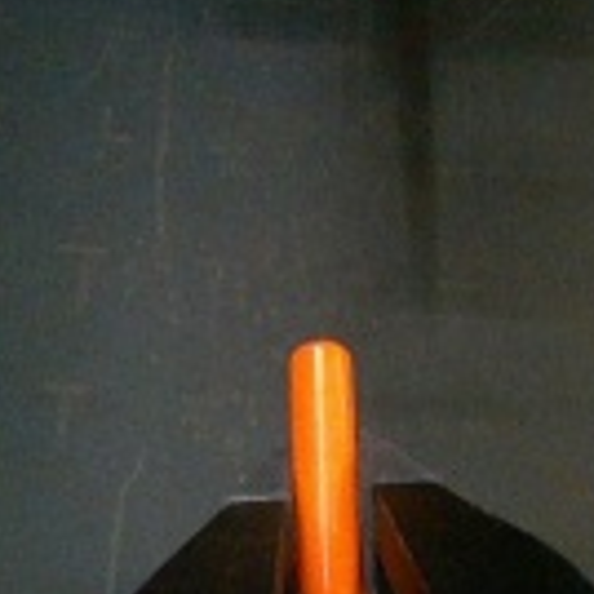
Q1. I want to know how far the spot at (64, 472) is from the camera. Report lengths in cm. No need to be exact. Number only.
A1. 22

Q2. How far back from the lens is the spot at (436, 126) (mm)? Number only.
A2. 274

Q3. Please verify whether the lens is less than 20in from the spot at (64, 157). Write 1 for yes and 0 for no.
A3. 1

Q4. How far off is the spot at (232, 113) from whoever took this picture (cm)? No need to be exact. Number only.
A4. 27

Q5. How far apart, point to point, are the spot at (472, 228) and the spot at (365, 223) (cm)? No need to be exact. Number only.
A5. 4

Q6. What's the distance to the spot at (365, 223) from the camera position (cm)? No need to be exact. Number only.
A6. 26

